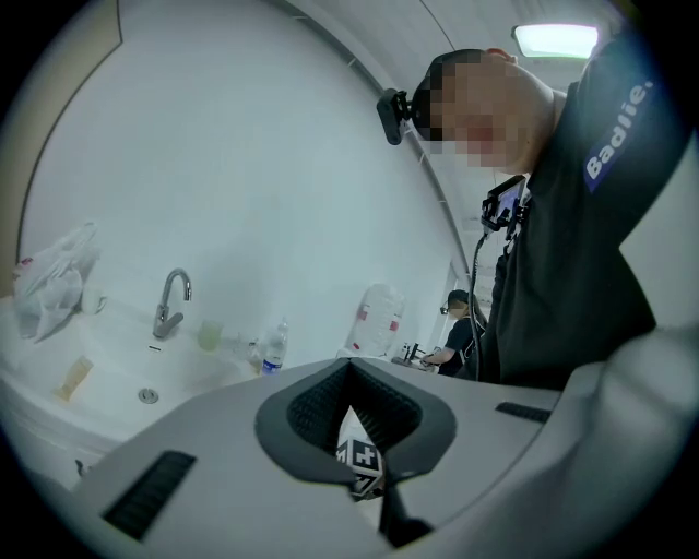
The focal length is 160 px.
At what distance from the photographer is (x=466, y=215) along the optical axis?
2055 millimetres

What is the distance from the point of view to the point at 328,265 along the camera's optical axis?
2.917ft

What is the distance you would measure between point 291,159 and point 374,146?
69.1 cm

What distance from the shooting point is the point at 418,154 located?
1428mm

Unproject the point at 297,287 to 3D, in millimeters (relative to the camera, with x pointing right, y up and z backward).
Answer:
(-250, -37, -781)

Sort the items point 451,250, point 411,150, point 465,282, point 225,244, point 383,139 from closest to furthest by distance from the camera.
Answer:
point 225,244
point 383,139
point 411,150
point 451,250
point 465,282

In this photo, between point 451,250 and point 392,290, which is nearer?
point 392,290

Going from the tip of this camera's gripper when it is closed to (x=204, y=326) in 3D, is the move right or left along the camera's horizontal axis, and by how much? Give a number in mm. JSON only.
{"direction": "left", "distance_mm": 517}

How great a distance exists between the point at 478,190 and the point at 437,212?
23.78 inches

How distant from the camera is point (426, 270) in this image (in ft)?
5.848

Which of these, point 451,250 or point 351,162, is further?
point 451,250

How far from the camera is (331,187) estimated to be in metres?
0.827

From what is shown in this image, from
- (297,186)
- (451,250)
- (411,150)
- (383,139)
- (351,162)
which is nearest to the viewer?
(297,186)

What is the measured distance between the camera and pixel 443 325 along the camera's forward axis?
2.973 meters

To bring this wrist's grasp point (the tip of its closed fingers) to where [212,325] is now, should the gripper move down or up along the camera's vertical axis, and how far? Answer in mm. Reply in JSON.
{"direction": "down", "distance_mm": 113}

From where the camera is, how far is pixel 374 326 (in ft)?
3.185

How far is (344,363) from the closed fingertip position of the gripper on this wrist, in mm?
17

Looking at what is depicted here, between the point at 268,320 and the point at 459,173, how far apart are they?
2304 mm

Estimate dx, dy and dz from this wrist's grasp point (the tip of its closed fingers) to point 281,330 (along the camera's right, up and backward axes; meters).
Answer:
(-0.228, -0.110, -0.391)

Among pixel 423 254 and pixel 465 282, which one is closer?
pixel 423 254

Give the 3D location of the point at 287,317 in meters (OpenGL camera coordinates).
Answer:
(-0.297, -0.181, -0.763)

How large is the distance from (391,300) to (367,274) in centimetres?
24.8

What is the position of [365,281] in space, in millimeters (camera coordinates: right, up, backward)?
(110, -8, -1105)

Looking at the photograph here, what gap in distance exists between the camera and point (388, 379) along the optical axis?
0.077m

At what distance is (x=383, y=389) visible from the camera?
0.237 feet

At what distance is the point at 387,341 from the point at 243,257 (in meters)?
0.896

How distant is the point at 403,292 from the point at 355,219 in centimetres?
84.0
